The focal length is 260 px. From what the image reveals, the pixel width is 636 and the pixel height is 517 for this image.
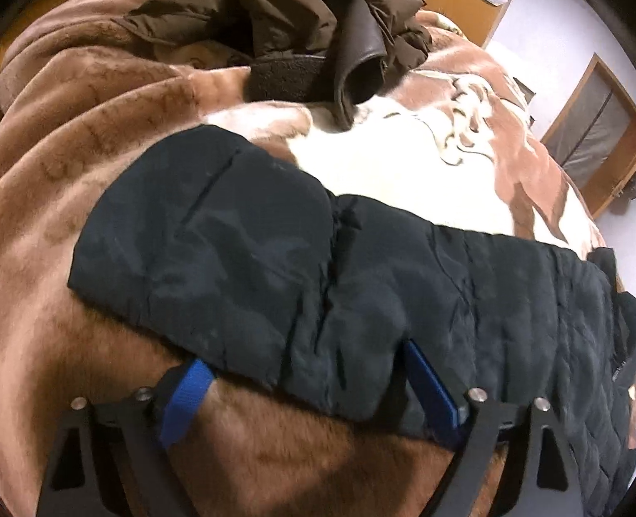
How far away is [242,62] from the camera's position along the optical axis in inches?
9.47

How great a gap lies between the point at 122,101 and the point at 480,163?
1.398 feet

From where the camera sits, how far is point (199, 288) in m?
0.086

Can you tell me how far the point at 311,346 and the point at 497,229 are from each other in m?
0.238

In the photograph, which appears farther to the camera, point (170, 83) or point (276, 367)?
point (170, 83)

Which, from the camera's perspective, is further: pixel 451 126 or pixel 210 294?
pixel 451 126

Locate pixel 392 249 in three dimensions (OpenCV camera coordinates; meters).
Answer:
(0.036, -0.004, 0.121)

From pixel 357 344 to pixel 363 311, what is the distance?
14 millimetres

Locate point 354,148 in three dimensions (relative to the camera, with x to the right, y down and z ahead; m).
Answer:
(0.030, -0.090, 0.195)

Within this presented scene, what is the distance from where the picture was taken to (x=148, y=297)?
0.076 metres

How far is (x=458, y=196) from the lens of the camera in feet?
0.715

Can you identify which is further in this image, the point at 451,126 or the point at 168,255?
the point at 451,126

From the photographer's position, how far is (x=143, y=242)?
8.3 centimetres

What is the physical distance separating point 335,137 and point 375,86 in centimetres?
11.7

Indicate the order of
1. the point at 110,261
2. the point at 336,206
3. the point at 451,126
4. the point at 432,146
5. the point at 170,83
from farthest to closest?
the point at 451,126, the point at 432,146, the point at 170,83, the point at 336,206, the point at 110,261

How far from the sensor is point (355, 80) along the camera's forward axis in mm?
234

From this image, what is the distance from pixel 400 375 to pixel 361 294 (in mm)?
39

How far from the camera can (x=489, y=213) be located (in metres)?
0.230

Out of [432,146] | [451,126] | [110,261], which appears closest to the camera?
[110,261]

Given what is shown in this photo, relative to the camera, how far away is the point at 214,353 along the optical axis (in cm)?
8.0

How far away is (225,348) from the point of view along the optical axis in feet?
0.266

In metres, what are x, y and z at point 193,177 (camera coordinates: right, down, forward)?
(-0.057, -0.038, 0.105)

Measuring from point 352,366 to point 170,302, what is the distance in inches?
2.79
